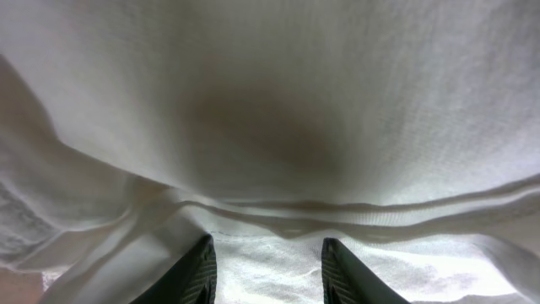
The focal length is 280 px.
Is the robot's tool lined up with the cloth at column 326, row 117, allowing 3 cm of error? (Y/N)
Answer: N.
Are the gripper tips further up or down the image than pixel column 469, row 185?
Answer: Down.
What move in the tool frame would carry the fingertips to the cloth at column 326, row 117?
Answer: Right by 1.7 cm, up by 4.6 cm, forward by 0.6 cm.
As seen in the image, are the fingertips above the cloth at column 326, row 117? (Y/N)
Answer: N.
